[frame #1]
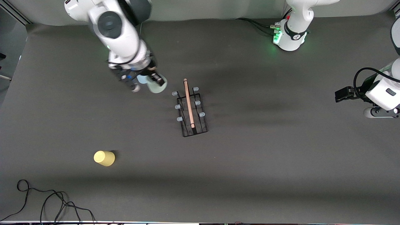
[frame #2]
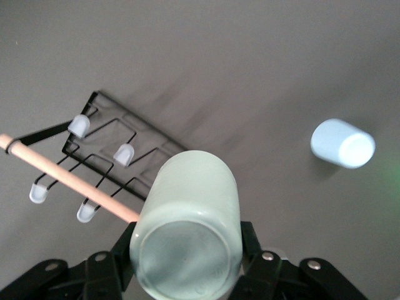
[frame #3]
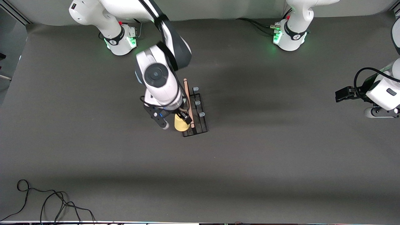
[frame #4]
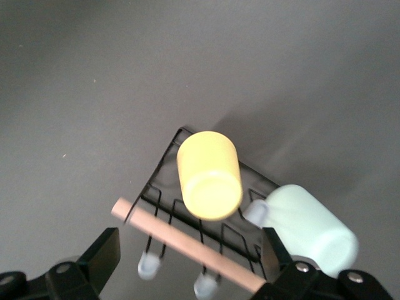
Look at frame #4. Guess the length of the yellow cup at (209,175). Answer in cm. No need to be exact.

10 cm

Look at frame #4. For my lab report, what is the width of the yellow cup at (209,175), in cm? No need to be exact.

6 cm

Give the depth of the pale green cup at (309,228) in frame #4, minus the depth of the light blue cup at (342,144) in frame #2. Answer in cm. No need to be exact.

-14 cm

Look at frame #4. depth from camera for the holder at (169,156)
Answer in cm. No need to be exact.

38 cm

